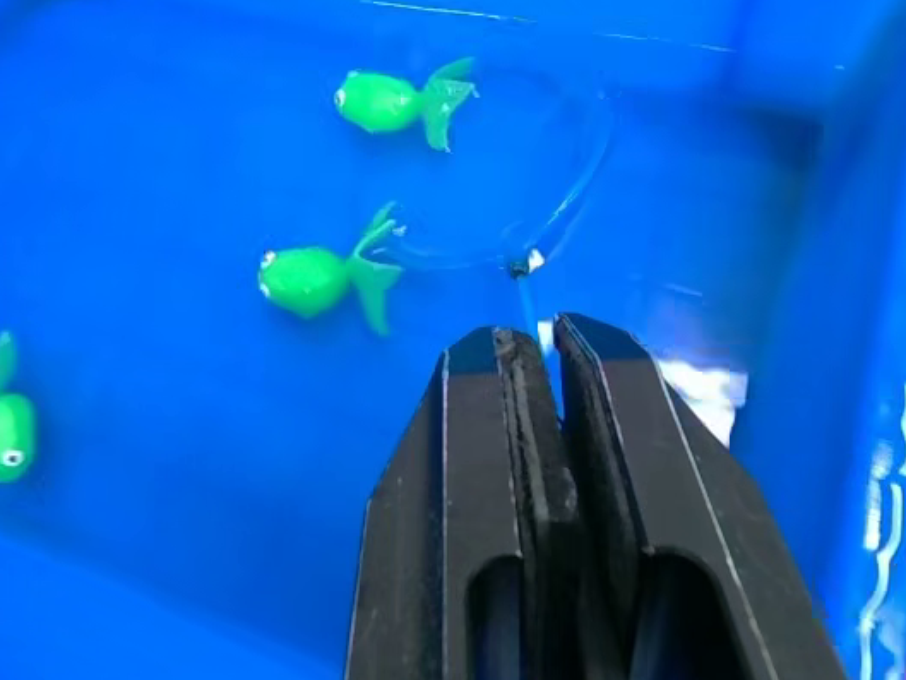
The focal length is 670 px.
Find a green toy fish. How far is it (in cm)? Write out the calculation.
Location: (382, 103)
Edge pixels: (343, 117), (459, 104)
Size in the image = sqrt((459 - 343)^2 + (117 - 104)^2) = 117 px
True size ≈ 3.4 cm
Depth = focal length * true size / size in the image = 670 * 3.4 / 117 = 19.5 cm
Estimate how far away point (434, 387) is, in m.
0.075
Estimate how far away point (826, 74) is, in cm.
16.7
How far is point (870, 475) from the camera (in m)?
0.089
